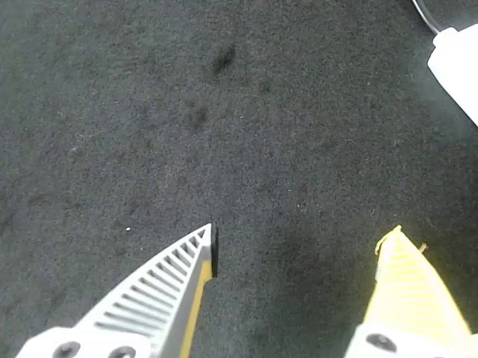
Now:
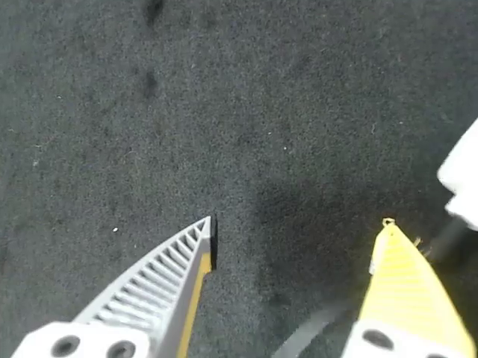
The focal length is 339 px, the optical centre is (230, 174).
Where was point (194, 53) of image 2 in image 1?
[245, 107]
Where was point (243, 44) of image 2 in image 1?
[287, 114]
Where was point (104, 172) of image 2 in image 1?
[135, 176]
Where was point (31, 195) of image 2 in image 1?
[58, 174]
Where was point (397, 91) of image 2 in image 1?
[397, 190]
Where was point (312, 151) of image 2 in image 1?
[320, 215]
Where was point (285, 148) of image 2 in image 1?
[298, 206]
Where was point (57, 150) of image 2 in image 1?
[98, 144]
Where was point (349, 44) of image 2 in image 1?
[369, 142]
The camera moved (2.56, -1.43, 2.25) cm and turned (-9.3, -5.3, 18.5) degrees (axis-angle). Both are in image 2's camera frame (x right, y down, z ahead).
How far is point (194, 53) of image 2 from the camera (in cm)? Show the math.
Match in image 1: (245, 107)
Lens distortion: small
With the camera's turn undone = (245, 107) rotated by (9.3, 5.3, -18.5) degrees = (245, 41)
Shift in x = 245 - 194 = 51 px
Pixels from centre = 245 - 230 = 15 px
Depth = (focal length × move right - pixels from centre × move ahead) / shift = (339 × 2.56 - 15 × 2.25) / 51 = (867.84 - 33.75) / 51 = 834.09 / 51 = 16.4 cm
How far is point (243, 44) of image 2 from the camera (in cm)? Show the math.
Match in image 1: (287, 114)
Lens distortion: small
With the camera's turn undone = (287, 114) rotated by (9.3, 5.3, -18.5) degrees = (290, 33)
Shift in x = 290 - 243 = 47 px
Pixels from centre = 290 - 230 = 60 px
Depth = (focal length × move right - pixels from centre × move ahead) / shift = (339 × 2.56 - 60 × 2.25) / 47 = (867.84 - 135) / 47 = 732.84 / 47 = 15.6 cm
